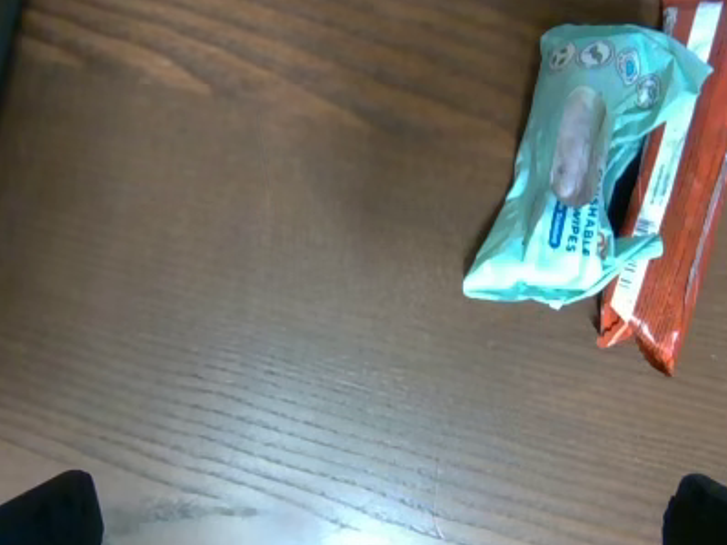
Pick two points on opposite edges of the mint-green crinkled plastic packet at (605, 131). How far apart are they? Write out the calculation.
Physical span ≈ 11.1 cm
Endpoints: (550, 306), (638, 29)
Apparent span = √((638 − 550)² + (306 − 29)²) = 291 px
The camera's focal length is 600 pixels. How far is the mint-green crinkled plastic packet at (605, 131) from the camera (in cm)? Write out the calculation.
Depth = focal length × physical span / apparent span = 600 × 11.1 / 291 = 22.9 cm
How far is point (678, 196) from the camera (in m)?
0.23
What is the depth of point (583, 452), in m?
0.27
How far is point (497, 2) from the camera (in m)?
0.26
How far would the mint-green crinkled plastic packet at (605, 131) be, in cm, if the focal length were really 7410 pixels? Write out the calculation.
Depth = focal length × physical span / apparent span = 7410 × 11.1 / 291 = 282.6 cm
